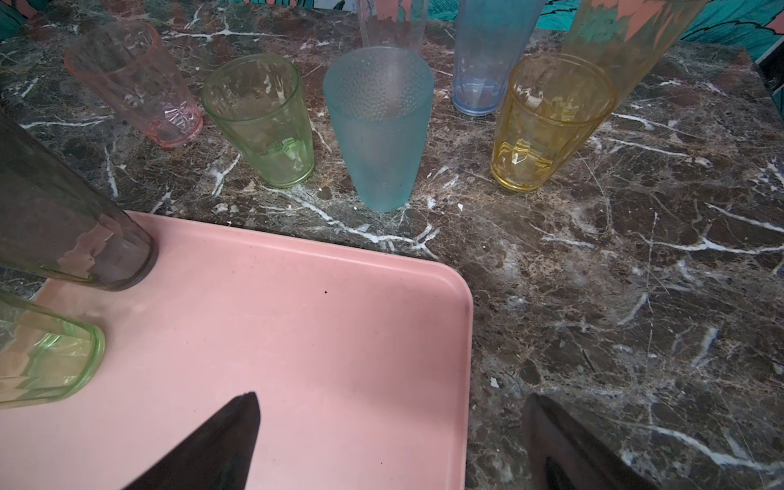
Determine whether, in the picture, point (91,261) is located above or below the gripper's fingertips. Above.
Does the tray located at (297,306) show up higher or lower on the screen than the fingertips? Higher.
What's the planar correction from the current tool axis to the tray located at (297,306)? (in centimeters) 7.9 to the left; 6.2 down
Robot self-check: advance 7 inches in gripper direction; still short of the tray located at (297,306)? No.
